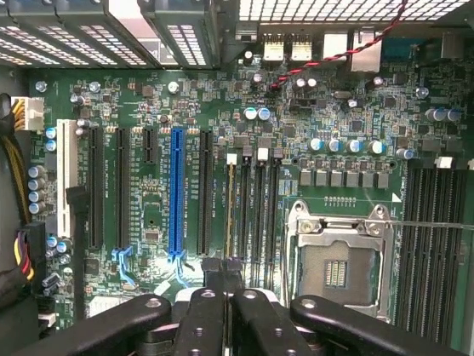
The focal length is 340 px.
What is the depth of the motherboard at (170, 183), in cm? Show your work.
Actual size ≈ 26.9 cm
Edge pixels: (31, 184), (408, 183)
Apparent size = √((408 - 31)² + (184 - 183)²) = 377 px
Depth = focal length × actual size / apparent size = 340 × 26.9 / 377 = 24.3 cm
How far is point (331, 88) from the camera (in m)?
0.23
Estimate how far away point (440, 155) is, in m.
0.23
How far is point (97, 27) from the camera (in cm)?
15.0
